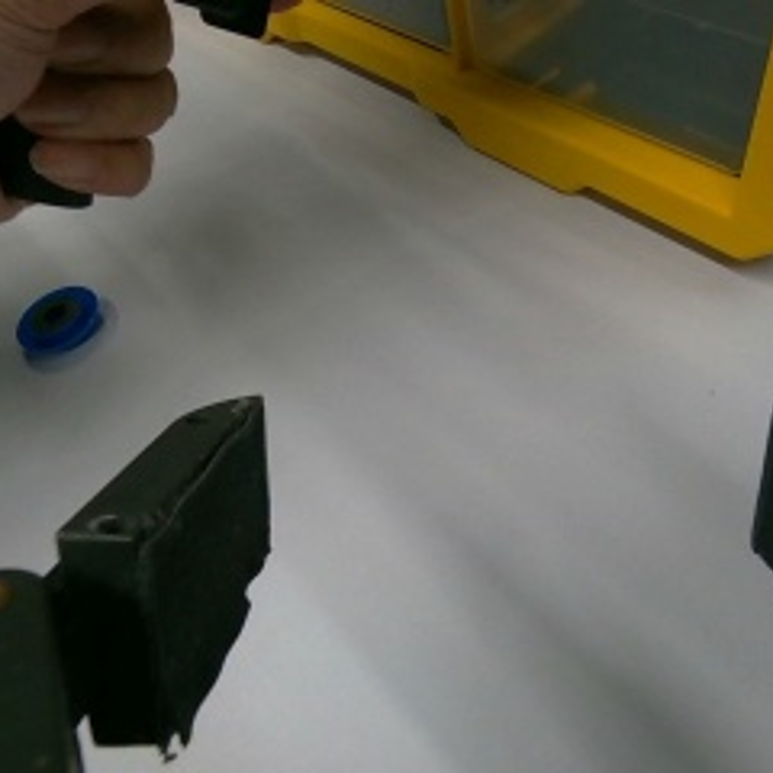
the blue disc how wide
(A) 2.9cm
(B) 0.5cm
(C) 1.6cm
(D) 0.9cm
A
What's the depth to the blue disc?
(A) 82.5cm
(B) 44.6cm
(C) 13.0cm
(D) 24.1cm
D
